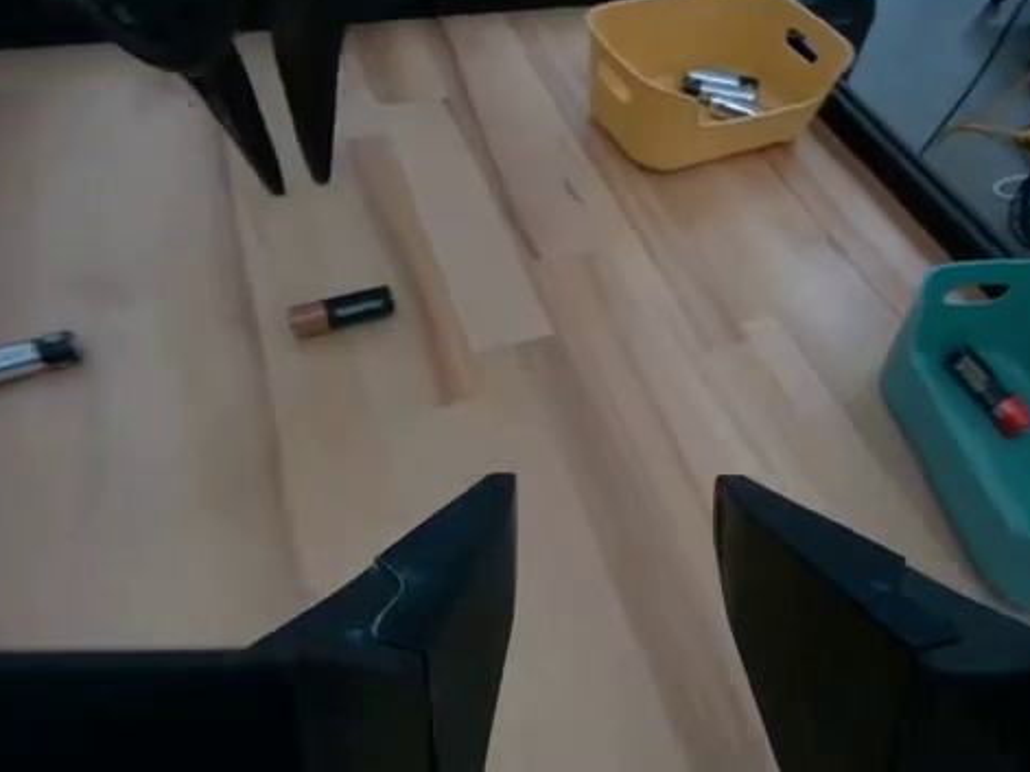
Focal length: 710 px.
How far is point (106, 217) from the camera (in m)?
0.365
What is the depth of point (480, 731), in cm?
7.9
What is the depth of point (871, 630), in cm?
6.3
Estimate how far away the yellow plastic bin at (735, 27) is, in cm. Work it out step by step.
True size ≈ 16.5 cm
Edges: (591, 93), (850, 54)
Apparent size = √((850 - 591)² + (93 - 54)²) = 262 px
Distance from the camera = focal length · true size / apparent size = 710 · 16.5 / 262 = 44.7 cm
